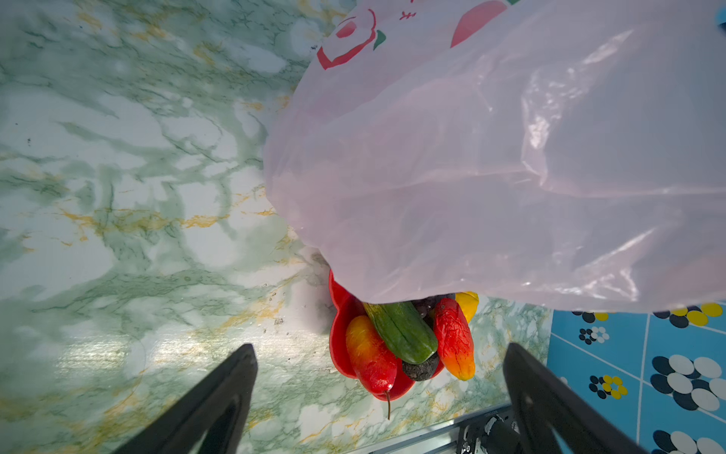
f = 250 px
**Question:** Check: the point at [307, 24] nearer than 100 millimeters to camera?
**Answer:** no

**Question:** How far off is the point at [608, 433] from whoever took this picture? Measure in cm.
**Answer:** 5.7 centimeters

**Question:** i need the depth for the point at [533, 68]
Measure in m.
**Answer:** 0.081 meters

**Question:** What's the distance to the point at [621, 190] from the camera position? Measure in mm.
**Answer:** 84 millimeters

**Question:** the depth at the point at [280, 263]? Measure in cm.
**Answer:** 28.1 centimeters

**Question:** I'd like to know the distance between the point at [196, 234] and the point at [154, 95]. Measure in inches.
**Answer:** 4.6 inches

